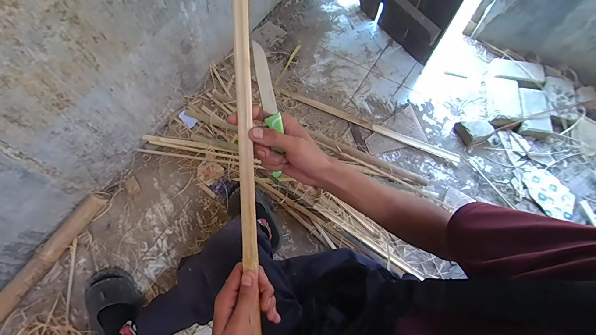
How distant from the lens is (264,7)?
1404mm

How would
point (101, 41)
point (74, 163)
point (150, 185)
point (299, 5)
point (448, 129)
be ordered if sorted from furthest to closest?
point (299, 5), point (448, 129), point (150, 185), point (74, 163), point (101, 41)

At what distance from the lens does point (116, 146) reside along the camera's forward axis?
1.040 m

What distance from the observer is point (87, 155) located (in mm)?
950

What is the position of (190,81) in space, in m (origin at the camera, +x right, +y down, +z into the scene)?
(-0.465, -0.370, 1.195)

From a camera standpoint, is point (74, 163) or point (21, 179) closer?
point (21, 179)

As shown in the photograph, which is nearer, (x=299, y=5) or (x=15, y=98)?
(x=15, y=98)

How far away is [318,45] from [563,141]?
45.86 inches

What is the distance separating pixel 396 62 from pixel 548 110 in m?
0.677

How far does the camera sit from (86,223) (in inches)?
39.89

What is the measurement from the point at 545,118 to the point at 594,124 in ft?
0.771

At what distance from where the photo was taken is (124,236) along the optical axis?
1020mm

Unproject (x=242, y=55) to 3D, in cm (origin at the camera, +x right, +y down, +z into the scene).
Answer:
(-6.8, -13.7, 33.8)

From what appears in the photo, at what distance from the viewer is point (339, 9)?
58.50 inches

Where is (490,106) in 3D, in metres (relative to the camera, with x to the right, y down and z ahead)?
(0.856, -0.272, 1.232)

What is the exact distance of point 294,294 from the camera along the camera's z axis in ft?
1.764

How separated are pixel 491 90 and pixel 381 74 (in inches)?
19.49

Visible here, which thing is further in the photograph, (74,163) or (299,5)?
(299,5)

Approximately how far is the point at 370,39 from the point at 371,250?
1044mm

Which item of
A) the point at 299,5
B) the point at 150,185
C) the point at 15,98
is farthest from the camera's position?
the point at 299,5

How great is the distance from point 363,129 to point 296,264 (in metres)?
0.743

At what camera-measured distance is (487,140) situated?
1.208 metres

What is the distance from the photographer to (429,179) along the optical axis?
1.111 metres
